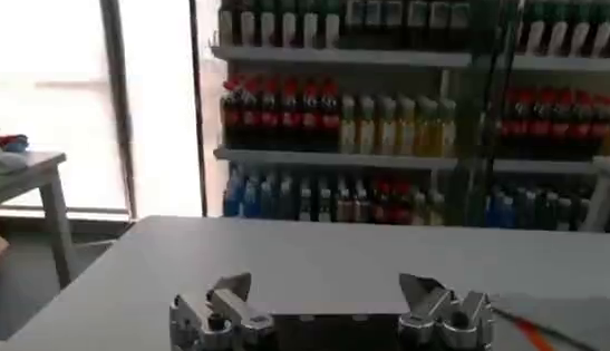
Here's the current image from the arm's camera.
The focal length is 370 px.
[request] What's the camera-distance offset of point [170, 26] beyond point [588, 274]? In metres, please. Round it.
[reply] 1.4 metres
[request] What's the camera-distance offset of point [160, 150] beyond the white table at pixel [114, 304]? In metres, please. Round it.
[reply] 1.7 metres
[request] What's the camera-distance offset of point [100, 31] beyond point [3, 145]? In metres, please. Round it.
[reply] 0.9 metres
